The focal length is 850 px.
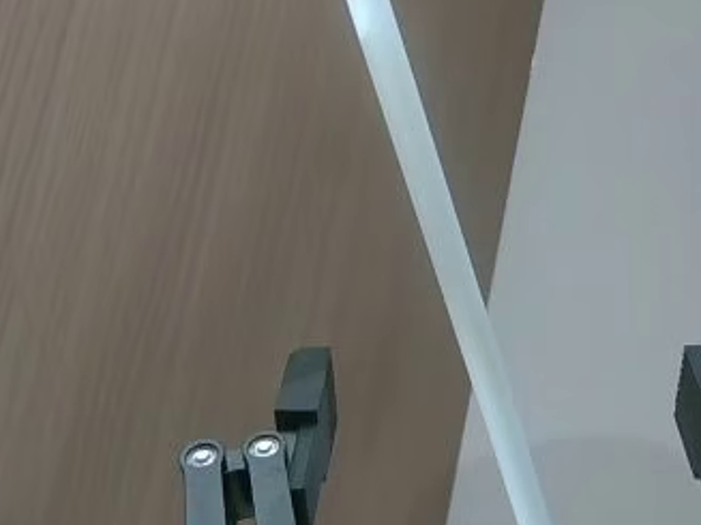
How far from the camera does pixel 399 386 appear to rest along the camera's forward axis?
2.446 ft

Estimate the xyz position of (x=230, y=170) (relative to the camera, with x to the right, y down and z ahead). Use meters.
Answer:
(-0.069, -0.055, 0.509)

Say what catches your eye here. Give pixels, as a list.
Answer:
- straw (438, 243)

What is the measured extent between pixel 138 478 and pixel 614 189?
53.6 cm

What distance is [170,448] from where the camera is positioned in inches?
20.13

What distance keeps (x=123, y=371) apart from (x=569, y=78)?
573 millimetres

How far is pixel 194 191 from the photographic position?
488mm

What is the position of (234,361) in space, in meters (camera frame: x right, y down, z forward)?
(-0.070, 0.060, 0.545)

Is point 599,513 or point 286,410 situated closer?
point 286,410

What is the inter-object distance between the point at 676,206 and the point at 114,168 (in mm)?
556

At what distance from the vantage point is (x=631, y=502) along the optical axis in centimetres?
79.5

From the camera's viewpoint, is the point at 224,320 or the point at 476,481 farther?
the point at 476,481

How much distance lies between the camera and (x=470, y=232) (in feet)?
2.672

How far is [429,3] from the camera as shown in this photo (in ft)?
2.211

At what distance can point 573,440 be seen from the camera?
827 millimetres

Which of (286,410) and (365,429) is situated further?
(365,429)

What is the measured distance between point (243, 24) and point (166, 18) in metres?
0.061

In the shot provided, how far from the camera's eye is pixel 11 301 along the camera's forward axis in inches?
15.89
